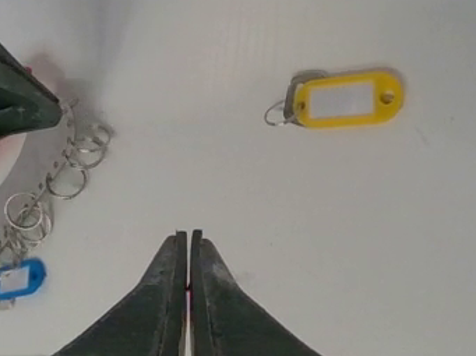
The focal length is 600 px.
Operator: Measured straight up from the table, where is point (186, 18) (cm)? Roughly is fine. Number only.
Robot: 0
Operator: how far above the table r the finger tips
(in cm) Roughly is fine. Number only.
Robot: 13
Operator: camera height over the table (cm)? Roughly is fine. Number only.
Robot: 25
